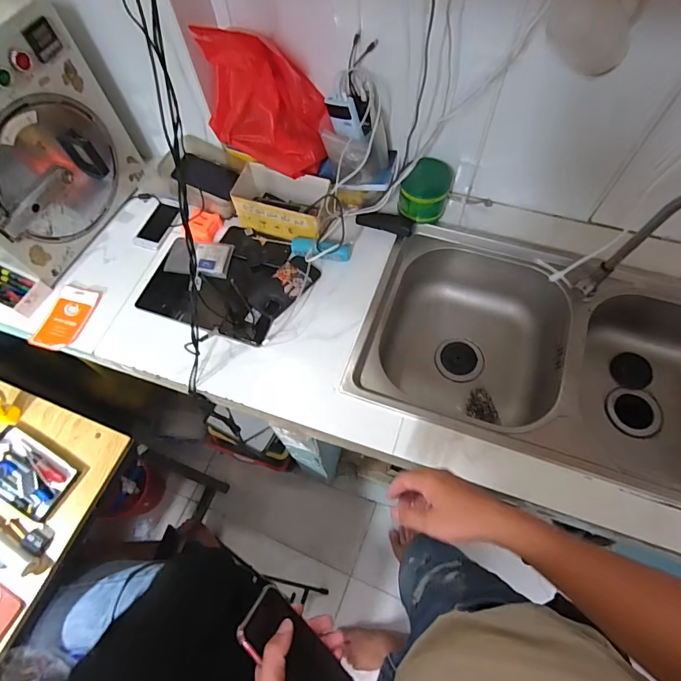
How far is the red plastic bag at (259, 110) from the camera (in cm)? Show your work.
Edges: (189, 25), (315, 174)
Real size across the view ≈ 35.1 cm
Apparent size = √((315 - 189)² + (174 - 25)²) = 195 px
Focal length ≈ 420 px
Distance from the camera = focal length × real size / apparent size = 420 × 35.1 / 195 = 75.6 cm
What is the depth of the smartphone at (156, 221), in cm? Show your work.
Edges: (170, 205), (145, 248)
Real size across the view ≈ 11.3 cm
Apparent size = √((170 - 145)² + (248 - 205)²) = 50 px
Distance from the camera = focal length × real size / apparent size = 420 × 11.3 / 50 = 94.9 cm
